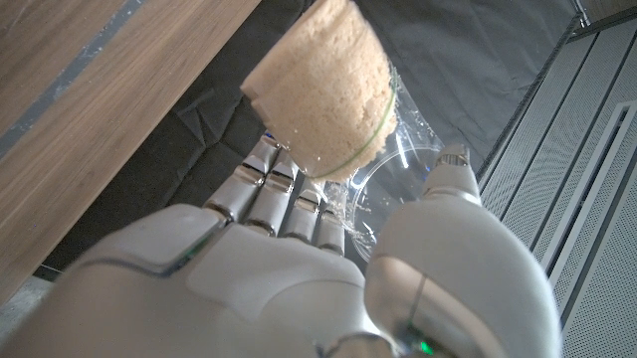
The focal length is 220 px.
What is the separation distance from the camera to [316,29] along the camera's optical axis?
75 millimetres

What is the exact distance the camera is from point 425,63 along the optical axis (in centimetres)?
68.1

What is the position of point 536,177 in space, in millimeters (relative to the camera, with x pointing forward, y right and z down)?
(1369, 1329, -54)

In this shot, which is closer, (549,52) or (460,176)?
(460,176)

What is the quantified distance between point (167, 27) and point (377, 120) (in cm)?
34.8

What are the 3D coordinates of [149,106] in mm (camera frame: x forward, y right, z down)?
(385, -300, -129)

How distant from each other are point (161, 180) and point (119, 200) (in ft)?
0.280

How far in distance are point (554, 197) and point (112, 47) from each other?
6.046 feet

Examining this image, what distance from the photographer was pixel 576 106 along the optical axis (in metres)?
1.423

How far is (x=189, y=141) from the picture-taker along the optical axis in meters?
0.501

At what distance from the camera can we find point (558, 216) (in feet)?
3.885

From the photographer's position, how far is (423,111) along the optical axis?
70.0 centimetres

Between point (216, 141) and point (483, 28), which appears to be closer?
point (216, 141)

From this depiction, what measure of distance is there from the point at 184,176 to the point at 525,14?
1.198 m

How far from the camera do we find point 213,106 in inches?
19.96

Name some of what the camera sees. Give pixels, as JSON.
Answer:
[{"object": "sugar cup", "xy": [338, 118]}]

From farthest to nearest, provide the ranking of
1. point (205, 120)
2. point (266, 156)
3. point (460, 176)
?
point (205, 120), point (266, 156), point (460, 176)

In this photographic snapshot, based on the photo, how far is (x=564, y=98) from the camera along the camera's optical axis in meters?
1.503
